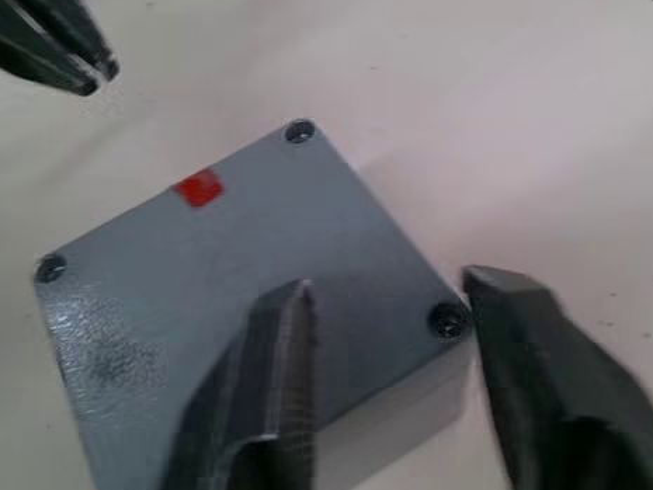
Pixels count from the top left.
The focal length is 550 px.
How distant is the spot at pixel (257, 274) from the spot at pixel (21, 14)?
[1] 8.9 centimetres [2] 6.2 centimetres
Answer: 2
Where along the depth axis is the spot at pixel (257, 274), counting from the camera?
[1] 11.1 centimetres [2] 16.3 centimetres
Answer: 1
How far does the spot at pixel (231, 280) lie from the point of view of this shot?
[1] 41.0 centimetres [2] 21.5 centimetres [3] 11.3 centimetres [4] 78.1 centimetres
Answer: 3
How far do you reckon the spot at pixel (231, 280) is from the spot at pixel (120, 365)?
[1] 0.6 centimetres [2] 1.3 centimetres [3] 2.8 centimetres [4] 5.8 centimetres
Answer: 3
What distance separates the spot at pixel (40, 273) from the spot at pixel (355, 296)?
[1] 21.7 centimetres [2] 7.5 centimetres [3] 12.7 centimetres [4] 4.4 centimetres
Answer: 2
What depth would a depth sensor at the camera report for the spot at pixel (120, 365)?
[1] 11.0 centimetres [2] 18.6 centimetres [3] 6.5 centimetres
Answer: 1
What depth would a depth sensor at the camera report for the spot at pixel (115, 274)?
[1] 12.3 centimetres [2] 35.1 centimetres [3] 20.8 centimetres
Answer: 1
